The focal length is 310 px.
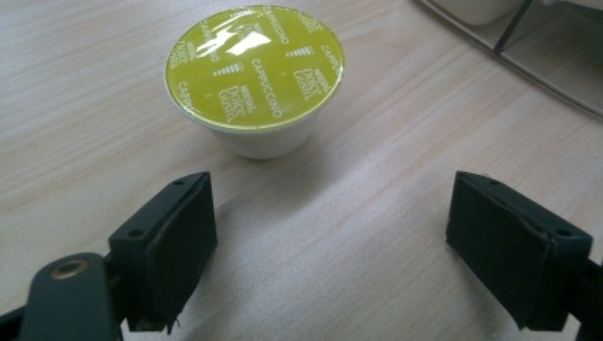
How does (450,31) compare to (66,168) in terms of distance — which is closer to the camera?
(66,168)

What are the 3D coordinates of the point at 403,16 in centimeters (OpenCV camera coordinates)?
(5.5, -8.3, 16.5)

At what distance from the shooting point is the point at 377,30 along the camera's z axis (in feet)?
0.52

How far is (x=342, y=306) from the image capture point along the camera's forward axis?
0.10 metres

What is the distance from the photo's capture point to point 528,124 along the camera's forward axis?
0.13 m

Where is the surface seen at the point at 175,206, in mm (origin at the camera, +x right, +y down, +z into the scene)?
(-29, 8, 72)

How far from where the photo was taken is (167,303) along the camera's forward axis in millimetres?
65

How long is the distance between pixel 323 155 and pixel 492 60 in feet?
0.33

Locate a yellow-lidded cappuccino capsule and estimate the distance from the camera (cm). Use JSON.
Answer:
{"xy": [255, 67], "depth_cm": 9.3}

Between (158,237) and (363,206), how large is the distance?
0.07 m

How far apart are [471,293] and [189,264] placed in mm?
86

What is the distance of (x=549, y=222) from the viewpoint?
0.06m

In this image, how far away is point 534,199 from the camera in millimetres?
114

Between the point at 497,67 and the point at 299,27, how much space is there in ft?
0.34

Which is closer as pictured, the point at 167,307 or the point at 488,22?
the point at 167,307

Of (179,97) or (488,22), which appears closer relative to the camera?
(179,97)

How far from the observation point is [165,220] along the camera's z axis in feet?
0.22

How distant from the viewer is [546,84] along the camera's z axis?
0.455 ft
